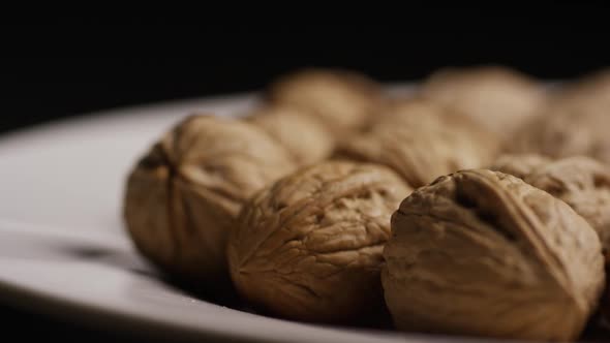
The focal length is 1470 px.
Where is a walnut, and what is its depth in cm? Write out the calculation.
Pixel: (315, 242)
Endpoints: (251, 304), (392, 172)
Size in pixels = sqrt((392 - 251)**2 + (304 - 172)**2) = 193 px
True size ~ 3.7 cm
Distance from the camera = focal length * true size / size in pixels = 1470 * 3.7 / 193 = 28.2 cm
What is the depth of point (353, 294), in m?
0.28
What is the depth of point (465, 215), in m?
0.26
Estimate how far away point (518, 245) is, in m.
0.25
